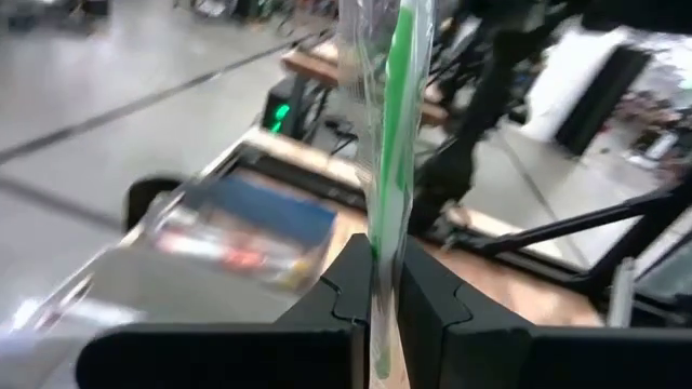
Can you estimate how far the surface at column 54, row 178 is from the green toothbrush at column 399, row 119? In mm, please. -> 2130 mm
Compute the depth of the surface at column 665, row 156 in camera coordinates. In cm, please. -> 454.3 cm
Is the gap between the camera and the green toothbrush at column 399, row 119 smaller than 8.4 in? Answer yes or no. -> yes
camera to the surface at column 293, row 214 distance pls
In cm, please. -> 56.5 cm
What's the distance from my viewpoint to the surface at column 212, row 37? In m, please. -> 4.674 m
